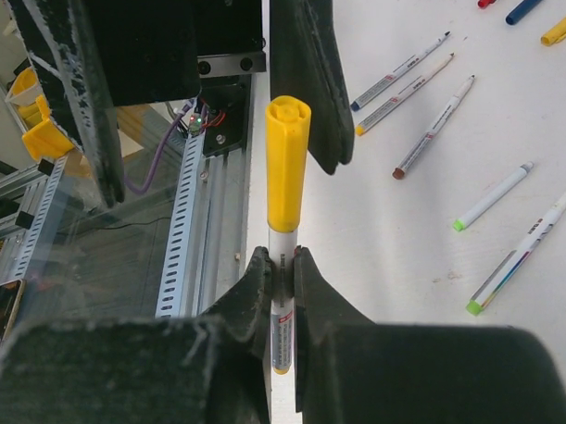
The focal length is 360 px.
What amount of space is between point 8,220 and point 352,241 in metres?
0.683

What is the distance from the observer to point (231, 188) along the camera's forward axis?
46.3 centimetres

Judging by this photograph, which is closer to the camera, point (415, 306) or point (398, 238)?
point (415, 306)

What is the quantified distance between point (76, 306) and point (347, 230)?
0.412 meters

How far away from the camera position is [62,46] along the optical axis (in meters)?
0.094

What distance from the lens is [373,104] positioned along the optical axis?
406 millimetres

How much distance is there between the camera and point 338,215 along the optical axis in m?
0.365

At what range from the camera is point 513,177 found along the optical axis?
0.291 metres

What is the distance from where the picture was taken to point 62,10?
95 millimetres

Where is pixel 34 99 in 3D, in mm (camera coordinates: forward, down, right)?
(2205, -688, -1517)

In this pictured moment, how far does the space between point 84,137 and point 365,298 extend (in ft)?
0.893

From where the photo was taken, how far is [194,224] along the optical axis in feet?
1.535

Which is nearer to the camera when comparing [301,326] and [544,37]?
[301,326]

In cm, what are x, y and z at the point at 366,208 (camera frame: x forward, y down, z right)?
(35.3, -0.3, 8.2)

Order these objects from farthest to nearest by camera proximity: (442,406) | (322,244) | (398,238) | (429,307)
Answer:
(322,244) > (398,238) > (429,307) > (442,406)

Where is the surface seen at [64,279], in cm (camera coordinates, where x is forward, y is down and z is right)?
(56.2, 10.5, -34.0)

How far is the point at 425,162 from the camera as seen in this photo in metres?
0.343

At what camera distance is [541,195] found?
0.281 metres

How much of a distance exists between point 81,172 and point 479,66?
0.674 m

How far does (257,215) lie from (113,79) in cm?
28.0

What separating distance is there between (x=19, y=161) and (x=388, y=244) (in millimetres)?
2696

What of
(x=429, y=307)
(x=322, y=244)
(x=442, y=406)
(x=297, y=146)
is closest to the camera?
(x=442, y=406)

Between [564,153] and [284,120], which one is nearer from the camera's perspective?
[284,120]
